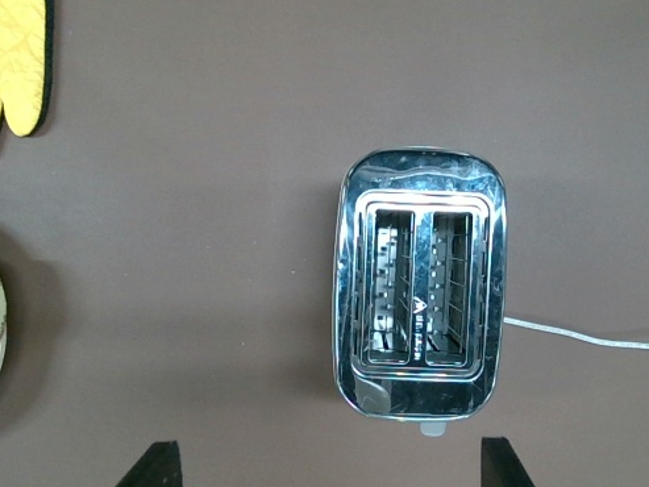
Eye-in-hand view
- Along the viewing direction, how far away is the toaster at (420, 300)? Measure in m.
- Around 0.46 m.
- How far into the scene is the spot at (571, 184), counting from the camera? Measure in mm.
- Around 615 mm.
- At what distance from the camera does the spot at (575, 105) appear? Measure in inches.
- Looks like 24 in.
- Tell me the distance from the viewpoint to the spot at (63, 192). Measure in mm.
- Roughly 662 mm.
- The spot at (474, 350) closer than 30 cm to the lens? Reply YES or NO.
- NO
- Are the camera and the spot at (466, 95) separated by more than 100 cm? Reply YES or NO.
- NO
